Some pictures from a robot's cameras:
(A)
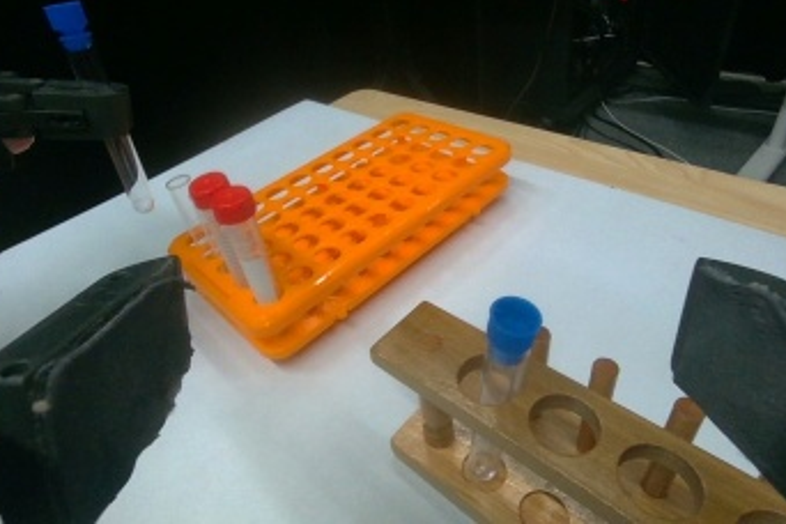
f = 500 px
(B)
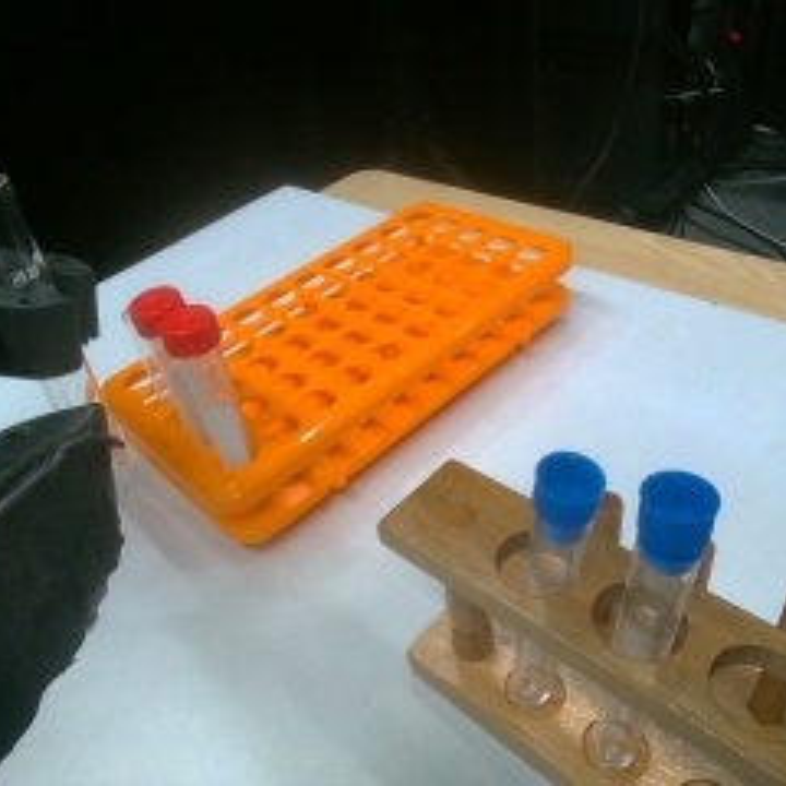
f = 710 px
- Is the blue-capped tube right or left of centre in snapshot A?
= left
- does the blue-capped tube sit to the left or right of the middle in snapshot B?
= right
